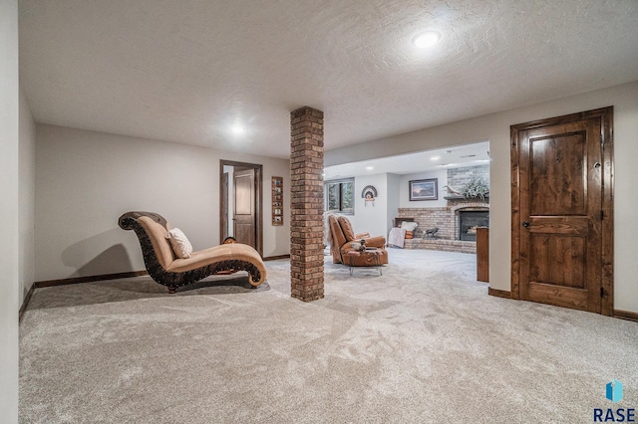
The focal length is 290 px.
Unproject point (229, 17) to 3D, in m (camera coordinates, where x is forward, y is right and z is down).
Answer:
(2.03, -0.62, -1.35)

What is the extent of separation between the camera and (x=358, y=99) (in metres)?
3.45

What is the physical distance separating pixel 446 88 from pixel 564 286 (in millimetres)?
2647

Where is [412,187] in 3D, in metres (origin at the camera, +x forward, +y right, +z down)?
(9.95, 3.17, -0.83)

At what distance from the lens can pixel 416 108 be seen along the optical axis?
3.76 meters

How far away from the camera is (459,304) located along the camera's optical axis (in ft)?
11.2

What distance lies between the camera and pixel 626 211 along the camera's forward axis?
9.92 feet

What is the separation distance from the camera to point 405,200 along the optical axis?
10133mm

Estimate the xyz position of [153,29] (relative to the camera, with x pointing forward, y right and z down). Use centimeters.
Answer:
(215, -122, -135)

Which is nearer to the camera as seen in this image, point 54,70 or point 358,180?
point 54,70

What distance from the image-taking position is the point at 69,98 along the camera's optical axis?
3.42 meters

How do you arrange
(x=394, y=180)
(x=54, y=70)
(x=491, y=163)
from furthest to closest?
(x=394, y=180) → (x=491, y=163) → (x=54, y=70)

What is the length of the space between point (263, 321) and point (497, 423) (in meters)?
2.00

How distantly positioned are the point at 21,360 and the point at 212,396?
1551mm

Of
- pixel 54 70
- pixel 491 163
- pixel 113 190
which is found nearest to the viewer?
pixel 54 70

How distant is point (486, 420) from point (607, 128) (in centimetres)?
337

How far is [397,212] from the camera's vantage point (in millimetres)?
10195

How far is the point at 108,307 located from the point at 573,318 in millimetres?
5003

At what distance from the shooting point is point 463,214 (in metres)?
8.82

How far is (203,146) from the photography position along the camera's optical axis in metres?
5.86

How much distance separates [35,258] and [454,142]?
250 inches

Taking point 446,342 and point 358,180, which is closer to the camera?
point 446,342

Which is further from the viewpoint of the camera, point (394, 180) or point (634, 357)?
point (394, 180)
